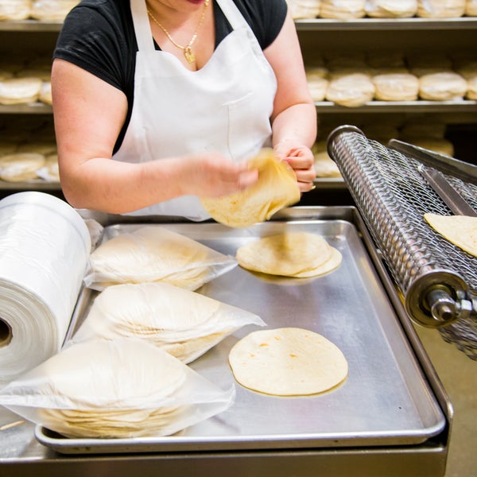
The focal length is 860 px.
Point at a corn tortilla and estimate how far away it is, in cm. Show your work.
Pixel: (288, 362)
Edges: (229, 358), (347, 366)
Apparent size = sqrt((347 - 229)^2 + (366 - 358)^2) = 118 px
Actual size ≈ 15.0 cm
Distance = focal length * actual size / apparent size = 860 * 15.0 / 118 = 109.3 cm
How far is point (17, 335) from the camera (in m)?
1.051
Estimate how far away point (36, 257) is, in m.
1.085
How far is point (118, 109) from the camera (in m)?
1.255
